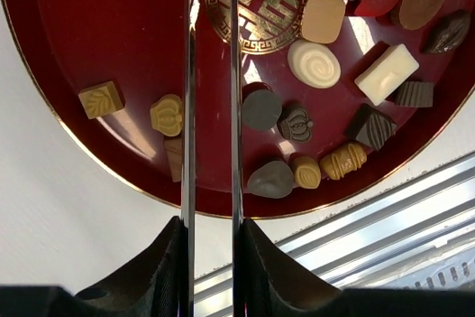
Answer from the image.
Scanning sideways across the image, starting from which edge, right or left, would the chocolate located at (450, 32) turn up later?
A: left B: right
A
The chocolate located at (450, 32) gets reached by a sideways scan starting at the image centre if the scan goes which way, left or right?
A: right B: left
A
